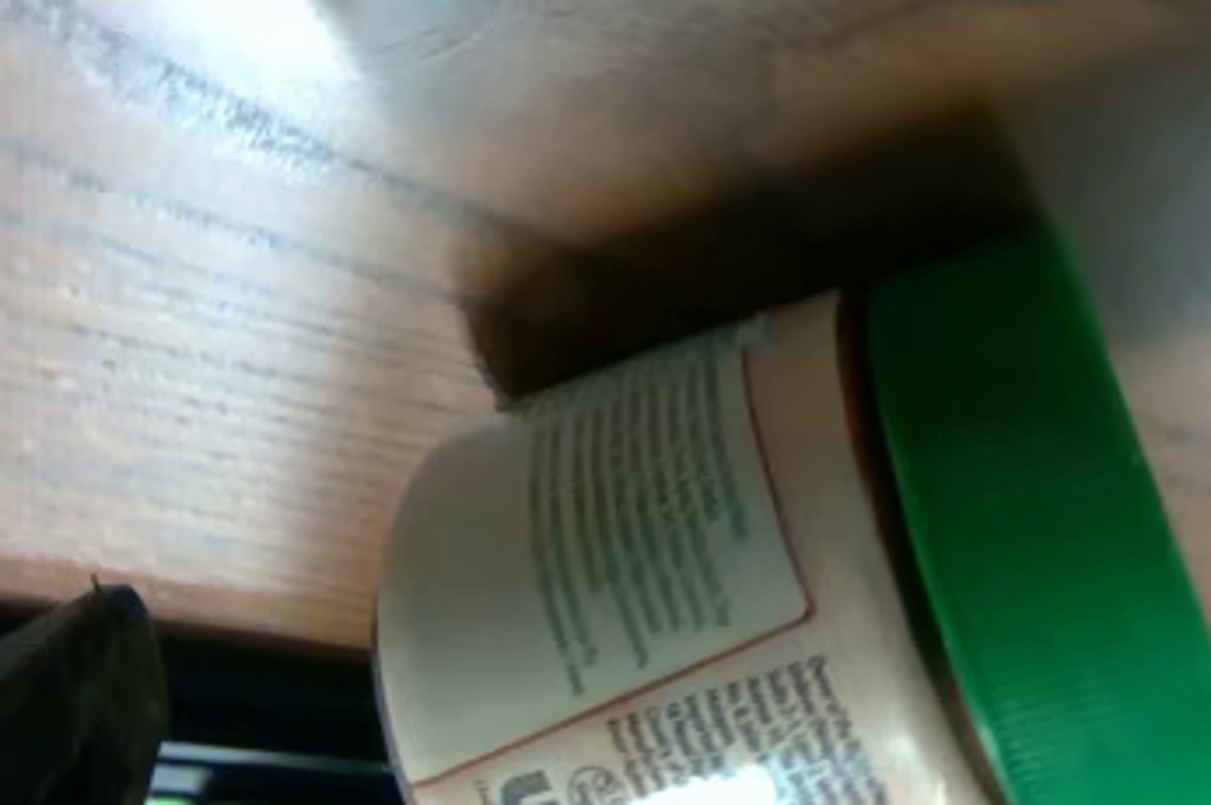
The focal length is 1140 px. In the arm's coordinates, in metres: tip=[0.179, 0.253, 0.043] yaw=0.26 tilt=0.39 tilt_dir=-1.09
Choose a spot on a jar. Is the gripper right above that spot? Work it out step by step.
Jar: pixel (799, 649)
Going straight down, the gripper lands at: (666, 198)
Offset right in the picture ≈ 0.010 m
Offset up in the picture ≈ -0.013 m
Picture right, in the arm's axes = (cos(yaw), sin(yaw)) = (cos(0.26), sin(0.26)) = (0.966, 0.257)
Picture up, in the arm's axes = (-sin(yaw), cos(yaw)) = (-0.257, 0.966)
Move = offset right · picture right + offset up · picture up = 0.010 · (0.966, 0.257) + (-0.013) · (-0.257, 0.966) = (0.013, -0.010) m
New position = tip + move = (0.179, 0.253) + (0.013, -0.010) = (0.192, 0.243) m
Distance to move = √(0.013² + (-0.010)²) = 0.016 m
Lined up (within 0.02 m)? 0.016 < 0.02, so yes
